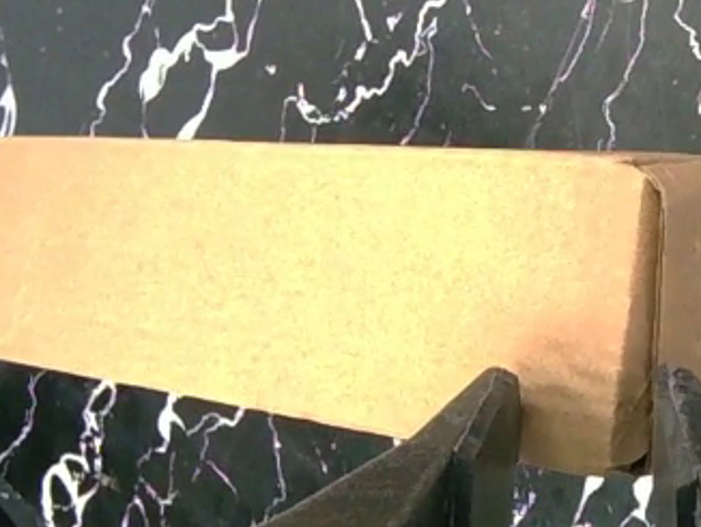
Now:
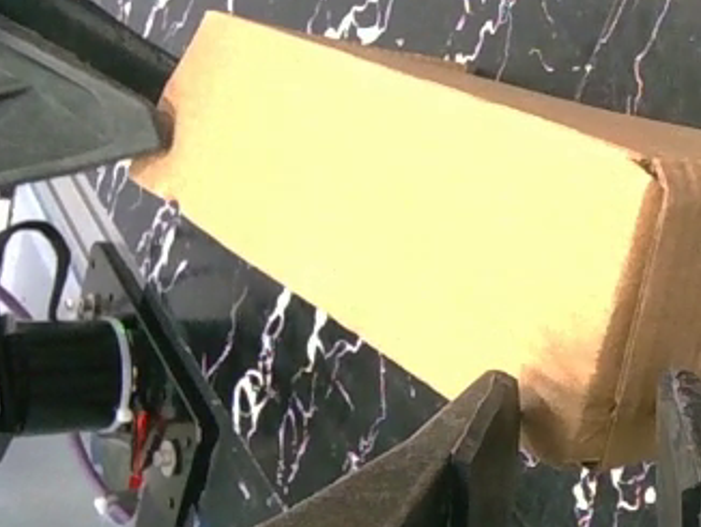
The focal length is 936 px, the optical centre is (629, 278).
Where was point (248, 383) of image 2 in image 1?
[64, 470]
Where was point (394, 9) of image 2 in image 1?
[260, 31]
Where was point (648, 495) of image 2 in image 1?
out of view
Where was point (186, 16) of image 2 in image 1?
out of view
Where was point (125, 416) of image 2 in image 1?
out of view
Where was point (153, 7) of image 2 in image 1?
out of view
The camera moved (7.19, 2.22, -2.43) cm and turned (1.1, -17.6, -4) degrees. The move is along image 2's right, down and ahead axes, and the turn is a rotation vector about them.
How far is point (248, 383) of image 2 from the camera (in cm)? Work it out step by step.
In image 1: (64, 470)
Lens distortion: too large to triangulate
Estimated depth ~ 43.7 cm
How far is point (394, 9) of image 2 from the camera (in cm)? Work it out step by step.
In image 1: (260, 31)
Lens distortion: small
Corrected for the turn = (260, 31) rotated by (-1.1, 17.6, 4) degrees = (582, 52)
Parallax in x = 582 - 394 = 188 px
Pixels from centre = 582 - 629 = -47 px
Depth = (focal length * move right - pixels from centre * move ahead) / parallax = (936 * 7.19 - (-47) * (-2.43)) / 188 = (6729.84 - 114.21) / 188 = 6615.63 / 188 = 35.2 cm
